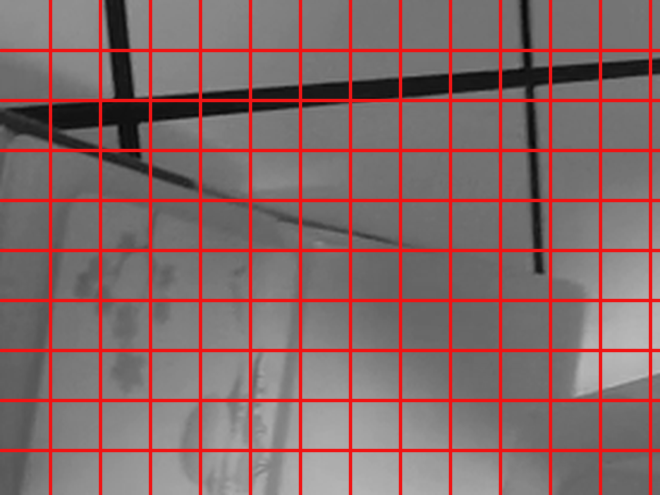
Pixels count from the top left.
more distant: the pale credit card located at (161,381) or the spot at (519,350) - The spot at (519,350)
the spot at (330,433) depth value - 16.1 centimetres
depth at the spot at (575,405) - 12.8 centimetres
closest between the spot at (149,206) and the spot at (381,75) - The spot at (149,206)
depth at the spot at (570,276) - 22.3 centimetres
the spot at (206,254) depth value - 13.1 centimetres
